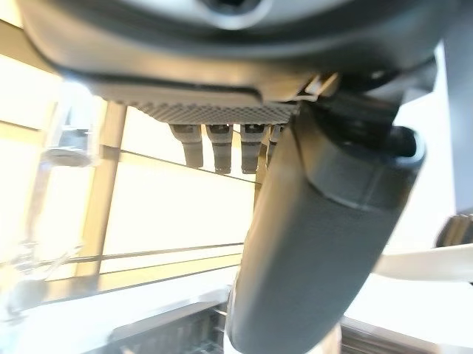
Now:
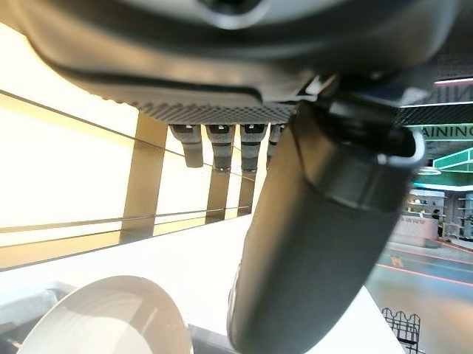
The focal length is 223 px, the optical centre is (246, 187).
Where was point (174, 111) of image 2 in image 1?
on the gripper
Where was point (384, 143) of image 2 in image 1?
on the gripper
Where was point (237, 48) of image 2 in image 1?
on the gripper
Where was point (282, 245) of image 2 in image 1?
on the gripper
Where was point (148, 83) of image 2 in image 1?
on the gripper
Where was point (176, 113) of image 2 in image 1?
on the gripper
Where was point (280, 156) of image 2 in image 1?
on the gripper
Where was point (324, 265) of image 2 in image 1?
on the gripper
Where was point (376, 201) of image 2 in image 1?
on the gripper
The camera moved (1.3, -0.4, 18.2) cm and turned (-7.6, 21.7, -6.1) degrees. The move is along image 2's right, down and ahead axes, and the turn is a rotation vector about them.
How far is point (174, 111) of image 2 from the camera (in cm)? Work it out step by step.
In image 1: it moves with the camera, so can't triangulate
Depth ≈ 7.3 cm
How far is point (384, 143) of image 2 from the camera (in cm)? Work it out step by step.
In image 1: it moves with the camera, so can't triangulate
Depth ≈ 5.5 cm
